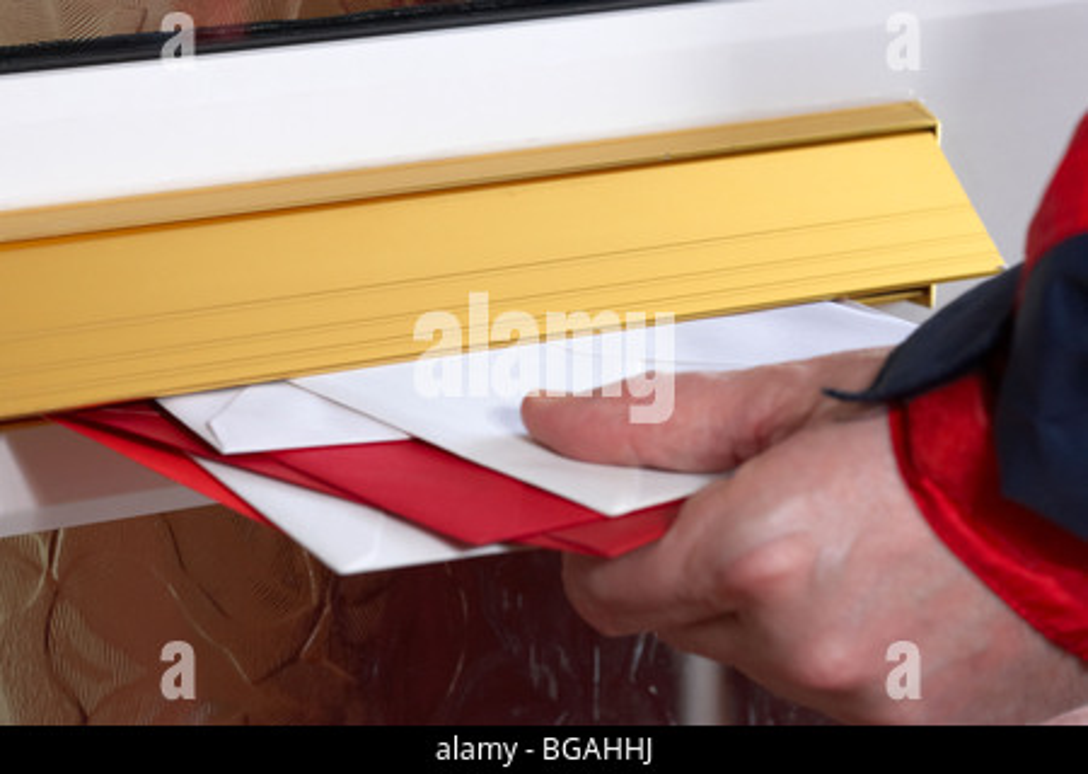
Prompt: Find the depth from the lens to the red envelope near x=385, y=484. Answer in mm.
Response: 471 millimeters

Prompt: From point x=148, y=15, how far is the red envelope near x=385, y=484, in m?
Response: 0.189 meters

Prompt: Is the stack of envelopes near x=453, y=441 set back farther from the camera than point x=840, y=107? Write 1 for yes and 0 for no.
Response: 0

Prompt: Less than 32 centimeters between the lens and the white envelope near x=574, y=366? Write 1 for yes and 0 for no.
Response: 0

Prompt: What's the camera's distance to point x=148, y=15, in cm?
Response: 57.5 centimeters

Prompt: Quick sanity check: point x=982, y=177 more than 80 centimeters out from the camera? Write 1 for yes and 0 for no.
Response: 0

